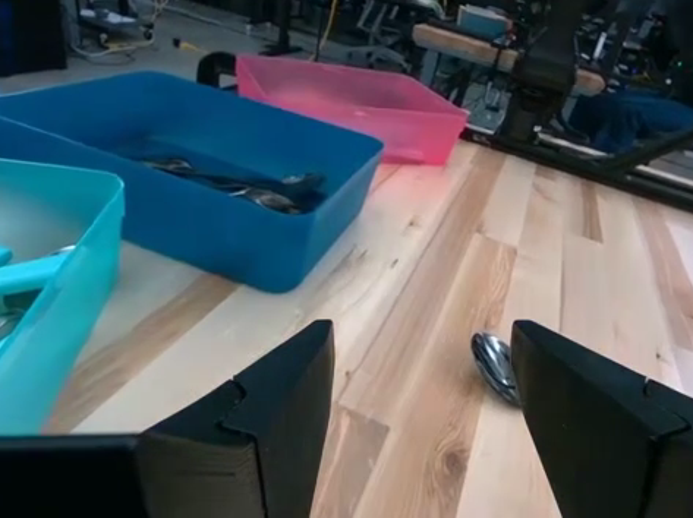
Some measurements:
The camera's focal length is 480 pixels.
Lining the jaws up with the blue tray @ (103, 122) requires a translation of 10.5in left and 1.0in up.
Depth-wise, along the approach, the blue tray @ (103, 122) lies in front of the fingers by 14.0in.
